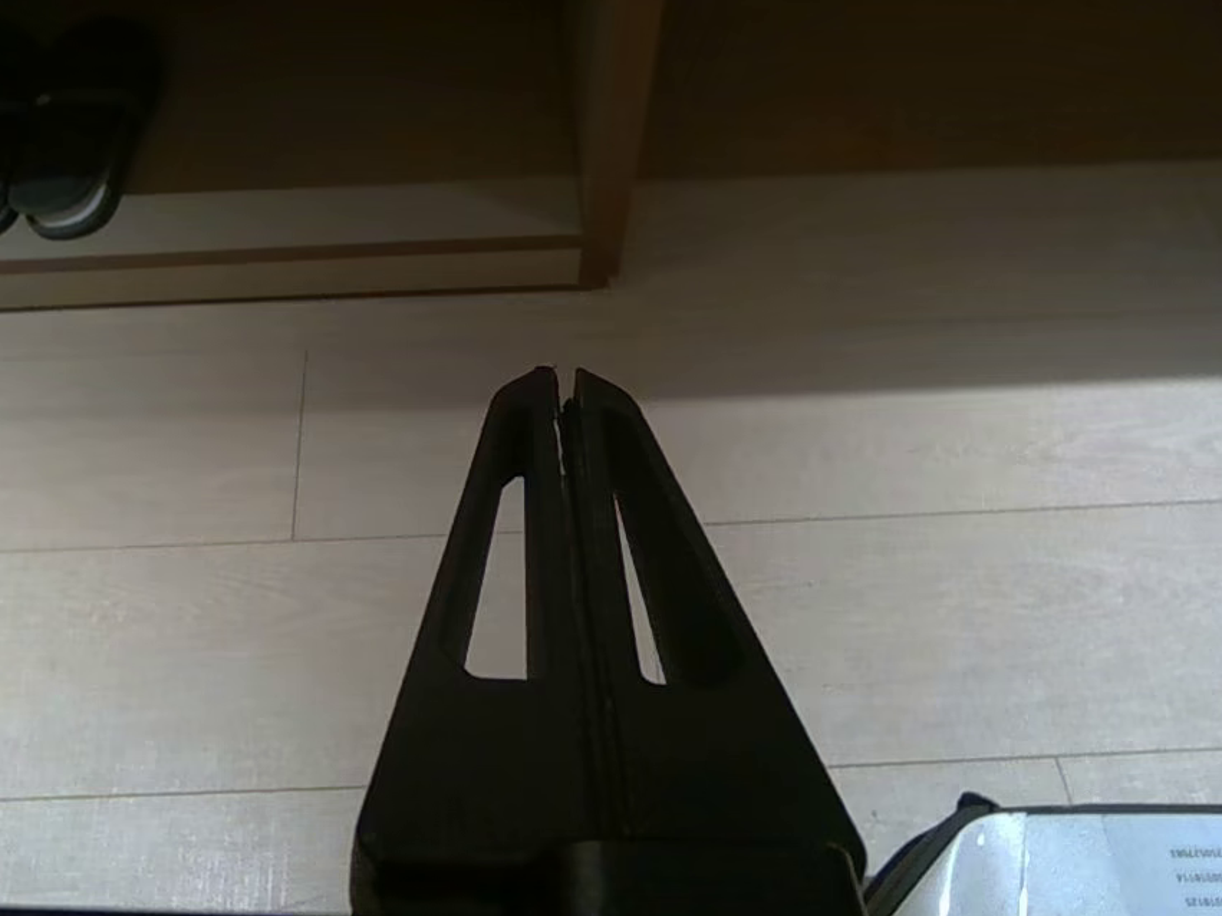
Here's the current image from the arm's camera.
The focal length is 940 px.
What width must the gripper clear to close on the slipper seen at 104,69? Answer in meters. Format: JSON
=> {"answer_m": 0.097}
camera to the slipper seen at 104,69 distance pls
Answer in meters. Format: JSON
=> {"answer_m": 0.908}
